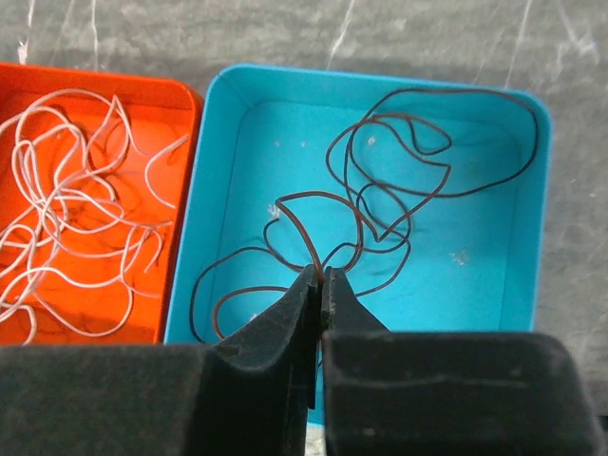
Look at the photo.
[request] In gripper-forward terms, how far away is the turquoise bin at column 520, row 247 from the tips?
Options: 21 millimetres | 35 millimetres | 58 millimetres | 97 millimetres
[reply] 58 millimetres
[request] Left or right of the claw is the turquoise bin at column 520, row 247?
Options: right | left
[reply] right
